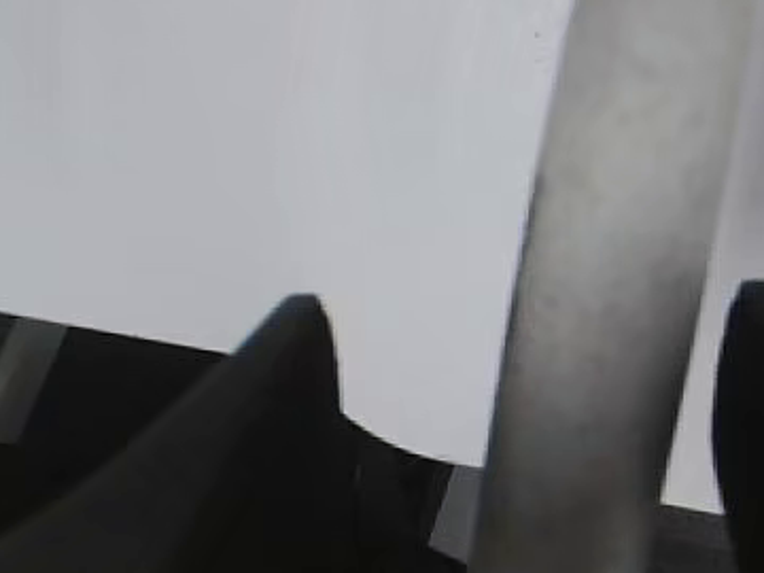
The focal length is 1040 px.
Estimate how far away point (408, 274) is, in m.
0.272
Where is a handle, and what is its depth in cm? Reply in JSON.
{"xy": [646, 172], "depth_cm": 8.7}
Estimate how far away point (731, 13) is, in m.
0.084
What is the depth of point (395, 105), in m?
0.249
